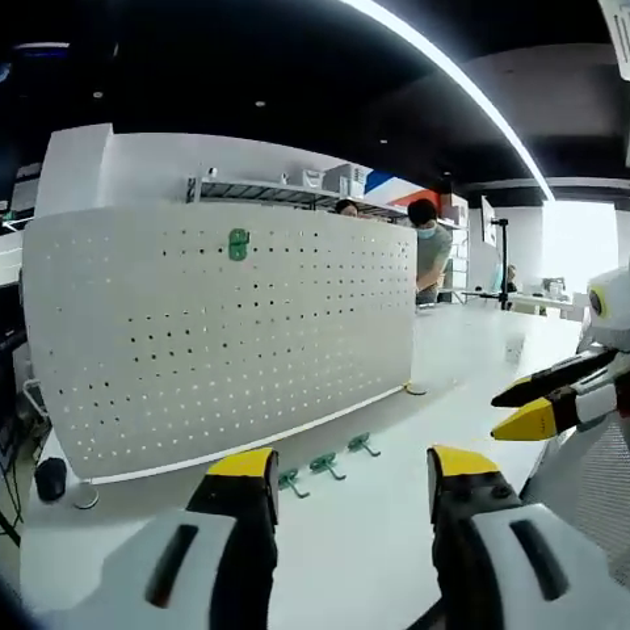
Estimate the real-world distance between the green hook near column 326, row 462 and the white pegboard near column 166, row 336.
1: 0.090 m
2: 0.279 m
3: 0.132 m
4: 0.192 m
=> 2
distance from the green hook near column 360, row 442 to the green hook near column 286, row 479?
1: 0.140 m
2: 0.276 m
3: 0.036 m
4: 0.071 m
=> 1
